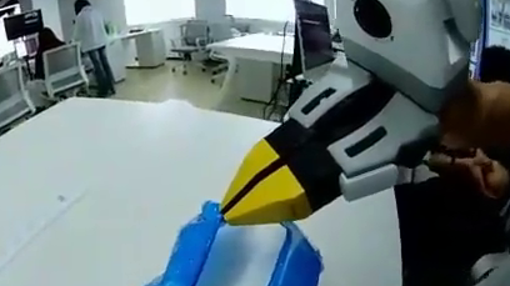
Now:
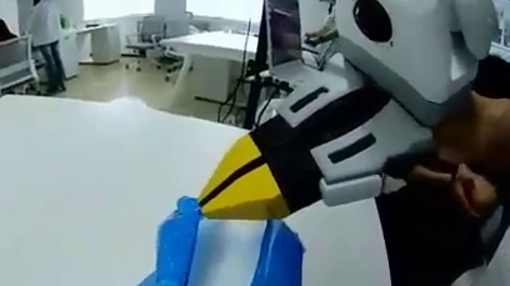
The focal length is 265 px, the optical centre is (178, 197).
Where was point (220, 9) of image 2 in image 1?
[259, 11]
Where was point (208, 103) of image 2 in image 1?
[253, 103]
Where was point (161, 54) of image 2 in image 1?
[206, 57]
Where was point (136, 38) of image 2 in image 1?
[181, 41]
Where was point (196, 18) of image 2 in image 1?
[238, 20]
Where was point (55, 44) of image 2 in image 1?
[102, 49]
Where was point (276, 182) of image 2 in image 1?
moved
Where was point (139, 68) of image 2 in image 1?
[185, 71]
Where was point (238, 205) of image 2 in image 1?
moved
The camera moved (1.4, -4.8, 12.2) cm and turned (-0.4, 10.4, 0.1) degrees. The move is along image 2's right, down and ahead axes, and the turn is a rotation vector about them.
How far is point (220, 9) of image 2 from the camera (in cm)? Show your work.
Same point in image 1: (259, 11)
Lens distortion: too large to triangulate
Estimated depth ≈ 367.9 cm
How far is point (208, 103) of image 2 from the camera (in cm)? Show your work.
Same point in image 1: (253, 103)
Lens distortion: too large to triangulate
Estimated depth ≈ 281.9 cm
